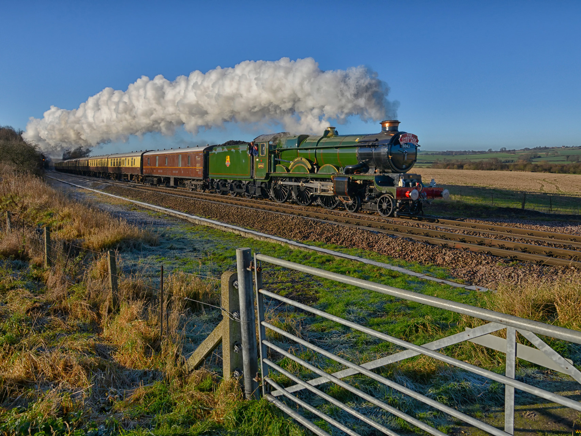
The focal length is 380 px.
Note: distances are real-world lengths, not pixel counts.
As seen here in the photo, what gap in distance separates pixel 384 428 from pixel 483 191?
31999 mm

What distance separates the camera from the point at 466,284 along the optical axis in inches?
298

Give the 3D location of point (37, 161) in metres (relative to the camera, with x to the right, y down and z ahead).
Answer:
(-22.59, -5.05, 33.28)

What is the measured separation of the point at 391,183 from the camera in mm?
15783

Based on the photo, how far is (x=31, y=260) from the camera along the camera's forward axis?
8.36 meters

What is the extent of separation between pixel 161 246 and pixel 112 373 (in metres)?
6.81

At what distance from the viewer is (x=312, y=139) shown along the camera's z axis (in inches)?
749

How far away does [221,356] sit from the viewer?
175 inches

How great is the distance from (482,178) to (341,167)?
3524 cm

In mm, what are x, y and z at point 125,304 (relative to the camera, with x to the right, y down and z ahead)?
(-2346, 1234, 5337)

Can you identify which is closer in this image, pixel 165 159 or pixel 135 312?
pixel 135 312

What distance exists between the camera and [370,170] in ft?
53.3

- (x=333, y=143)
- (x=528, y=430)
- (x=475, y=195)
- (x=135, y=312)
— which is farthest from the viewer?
(x=475, y=195)

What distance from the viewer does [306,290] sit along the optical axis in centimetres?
697

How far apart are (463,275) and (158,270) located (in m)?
6.44

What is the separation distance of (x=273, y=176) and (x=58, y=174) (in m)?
50.7

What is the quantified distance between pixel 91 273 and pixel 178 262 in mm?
2269

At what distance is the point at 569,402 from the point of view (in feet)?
5.39

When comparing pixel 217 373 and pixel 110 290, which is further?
pixel 110 290

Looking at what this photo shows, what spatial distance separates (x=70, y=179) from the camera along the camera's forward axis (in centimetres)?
4656

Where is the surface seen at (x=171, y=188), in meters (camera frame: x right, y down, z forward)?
(-9.77, -2.43, 30.84)

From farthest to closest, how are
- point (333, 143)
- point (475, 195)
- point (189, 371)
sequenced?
point (475, 195) → point (333, 143) → point (189, 371)

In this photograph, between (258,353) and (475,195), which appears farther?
(475,195)
